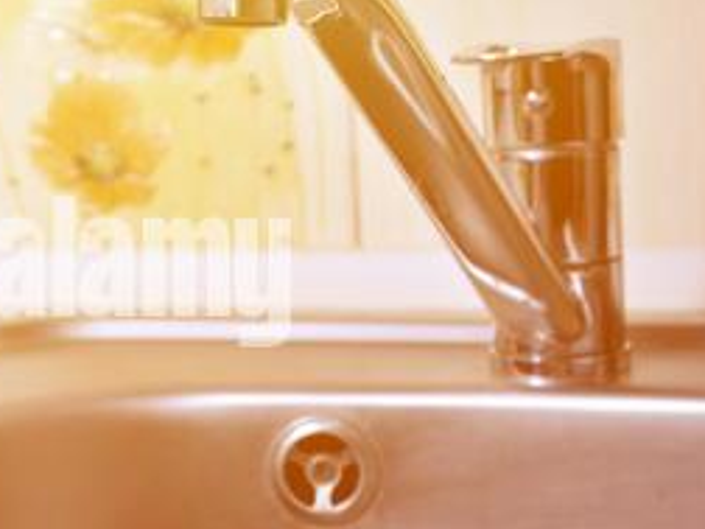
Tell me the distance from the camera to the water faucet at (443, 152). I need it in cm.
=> Roughly 87.2 centimetres.
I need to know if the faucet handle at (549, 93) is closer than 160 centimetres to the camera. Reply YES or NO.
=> YES.
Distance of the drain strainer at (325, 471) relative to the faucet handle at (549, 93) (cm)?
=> Roughly 17.2 centimetres.
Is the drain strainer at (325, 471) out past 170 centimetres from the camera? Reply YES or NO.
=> NO.
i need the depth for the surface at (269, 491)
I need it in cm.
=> Roughly 93.6 centimetres.
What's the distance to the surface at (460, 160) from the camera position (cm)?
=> Roughly 87.3 centimetres.
